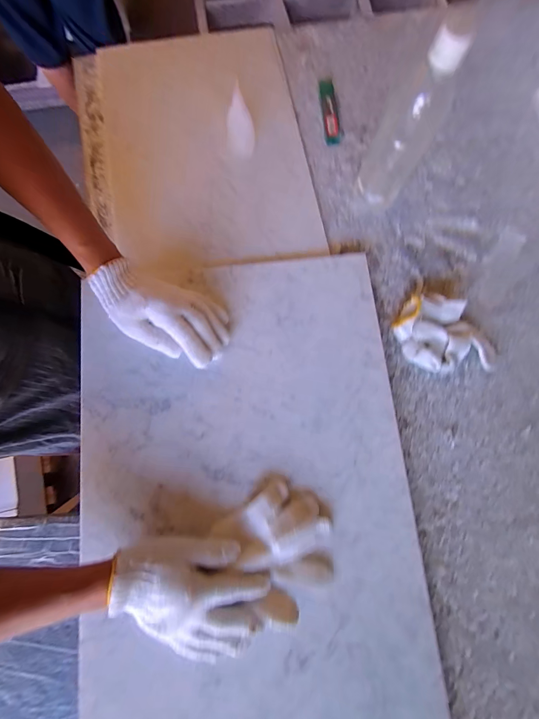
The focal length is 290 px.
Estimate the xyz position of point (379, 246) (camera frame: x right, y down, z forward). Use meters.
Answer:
(0.168, -0.172, 0.441)

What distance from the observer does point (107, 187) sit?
450mm

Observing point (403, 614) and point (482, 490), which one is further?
point (482, 490)

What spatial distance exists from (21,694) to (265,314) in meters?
0.701

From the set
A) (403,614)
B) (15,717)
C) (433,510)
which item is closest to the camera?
(403,614)

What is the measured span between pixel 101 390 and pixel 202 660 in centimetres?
32.8

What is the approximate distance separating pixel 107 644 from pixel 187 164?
0.640m

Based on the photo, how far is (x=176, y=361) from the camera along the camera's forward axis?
1.236ft

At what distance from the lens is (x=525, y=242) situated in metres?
0.451

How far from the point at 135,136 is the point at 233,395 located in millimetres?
451

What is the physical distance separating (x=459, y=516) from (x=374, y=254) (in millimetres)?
379

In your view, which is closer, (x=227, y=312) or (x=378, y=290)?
(x=227, y=312)

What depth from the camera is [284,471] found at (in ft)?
1.178

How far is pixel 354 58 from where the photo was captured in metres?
0.523

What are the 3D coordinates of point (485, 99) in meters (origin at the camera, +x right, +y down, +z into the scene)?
(0.371, -0.445, 0.493)

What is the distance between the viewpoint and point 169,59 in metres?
0.490

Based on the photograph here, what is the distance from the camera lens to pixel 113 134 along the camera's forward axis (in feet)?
1.534

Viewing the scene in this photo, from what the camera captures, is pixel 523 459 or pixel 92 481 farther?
pixel 523 459

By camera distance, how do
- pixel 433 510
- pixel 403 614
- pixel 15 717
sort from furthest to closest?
pixel 15 717 → pixel 433 510 → pixel 403 614

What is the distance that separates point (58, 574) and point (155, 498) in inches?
4.13

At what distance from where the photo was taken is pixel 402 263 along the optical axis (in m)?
0.438

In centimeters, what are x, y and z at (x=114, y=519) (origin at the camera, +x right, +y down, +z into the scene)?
(-18.6, 19.2, 34.5)

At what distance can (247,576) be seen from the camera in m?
0.319
